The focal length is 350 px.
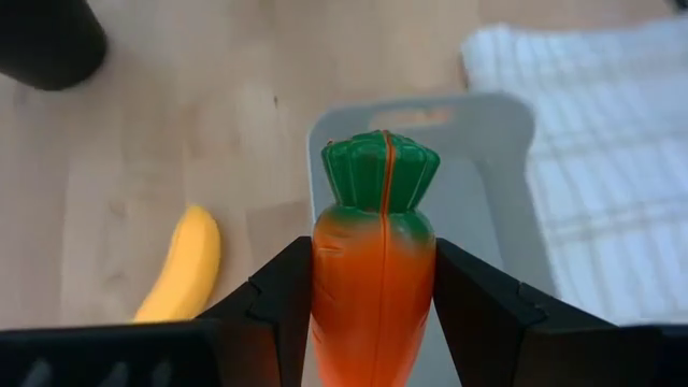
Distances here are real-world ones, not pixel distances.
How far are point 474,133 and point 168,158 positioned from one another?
23.4cm

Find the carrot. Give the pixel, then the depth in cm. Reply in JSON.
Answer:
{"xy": [374, 273], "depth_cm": 8.2}

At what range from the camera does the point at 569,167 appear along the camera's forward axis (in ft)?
0.837

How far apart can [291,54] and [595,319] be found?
0.300 meters

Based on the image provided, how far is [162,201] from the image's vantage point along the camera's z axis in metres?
0.268

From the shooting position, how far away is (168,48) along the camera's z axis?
0.307m

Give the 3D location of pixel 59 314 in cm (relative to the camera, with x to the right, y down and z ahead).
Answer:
(-20.4, 8.4, 24.5)

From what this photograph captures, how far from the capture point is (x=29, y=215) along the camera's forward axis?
265 mm

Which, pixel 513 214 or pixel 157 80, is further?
pixel 157 80

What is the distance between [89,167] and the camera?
0.276 metres

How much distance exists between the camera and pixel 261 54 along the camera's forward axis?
306mm

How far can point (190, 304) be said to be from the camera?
0.227 metres

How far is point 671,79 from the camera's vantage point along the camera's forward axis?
289mm

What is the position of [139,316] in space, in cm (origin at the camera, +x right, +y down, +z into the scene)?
(-13.3, 7.7, 22.2)

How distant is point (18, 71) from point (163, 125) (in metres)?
0.107

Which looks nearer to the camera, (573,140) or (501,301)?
(501,301)

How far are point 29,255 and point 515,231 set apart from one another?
35.3 centimetres
